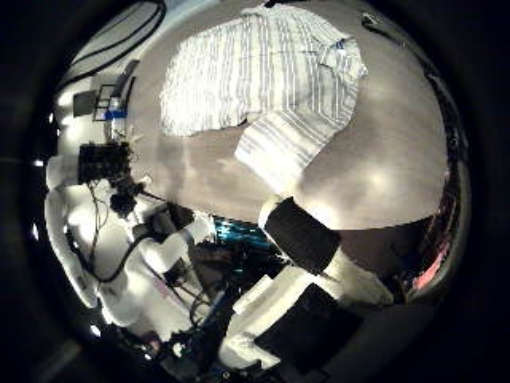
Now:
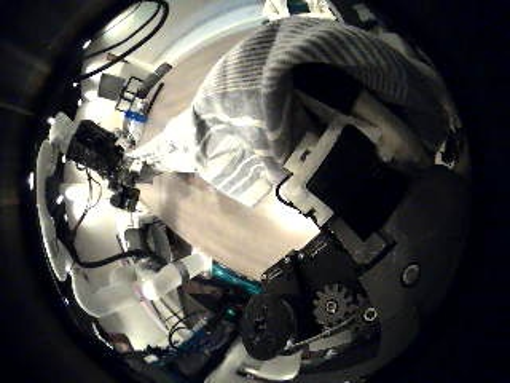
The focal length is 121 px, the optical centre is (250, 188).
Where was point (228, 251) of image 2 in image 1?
[223, 200]
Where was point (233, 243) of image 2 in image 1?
[226, 190]
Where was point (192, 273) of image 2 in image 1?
[197, 238]
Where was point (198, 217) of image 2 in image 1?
[190, 178]
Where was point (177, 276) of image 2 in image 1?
[183, 243]
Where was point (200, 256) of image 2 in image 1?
[202, 219]
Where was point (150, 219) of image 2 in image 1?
[154, 211]
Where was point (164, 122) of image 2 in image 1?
[143, 107]
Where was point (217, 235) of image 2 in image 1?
[210, 187]
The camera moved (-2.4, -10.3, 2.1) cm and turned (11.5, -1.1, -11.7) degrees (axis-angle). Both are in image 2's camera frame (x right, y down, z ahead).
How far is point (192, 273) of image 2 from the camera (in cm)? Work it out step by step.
In image 1: (197, 238)
Lens distortion: too large to triangulate
Depth ≈ 41.1 cm
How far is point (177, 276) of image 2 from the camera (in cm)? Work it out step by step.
In image 1: (183, 243)
Lens distortion: too large to triangulate
Depth ≈ 35.1 cm
